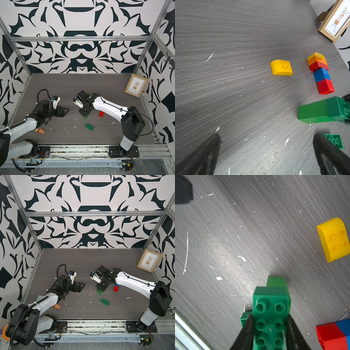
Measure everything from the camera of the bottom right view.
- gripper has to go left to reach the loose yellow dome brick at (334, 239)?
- no
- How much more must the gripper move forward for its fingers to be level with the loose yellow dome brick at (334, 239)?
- approximately 86 millimeters
